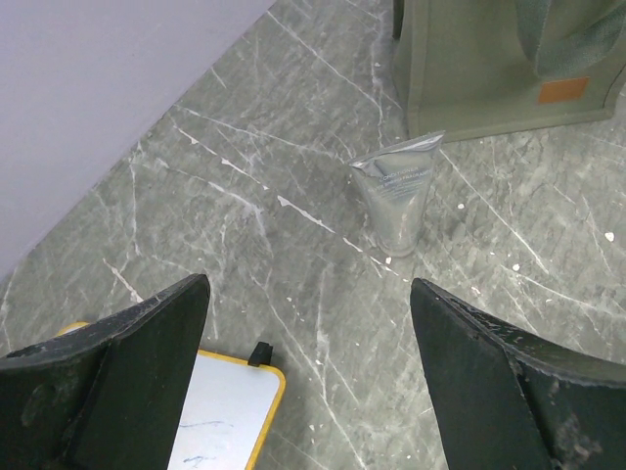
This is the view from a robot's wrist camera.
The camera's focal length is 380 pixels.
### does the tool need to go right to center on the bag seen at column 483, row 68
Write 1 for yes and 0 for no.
1

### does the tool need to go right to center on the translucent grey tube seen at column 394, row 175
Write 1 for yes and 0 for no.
1

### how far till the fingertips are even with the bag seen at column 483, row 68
About 0.320 metres.

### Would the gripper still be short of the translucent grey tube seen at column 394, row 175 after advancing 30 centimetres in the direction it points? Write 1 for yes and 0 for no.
0

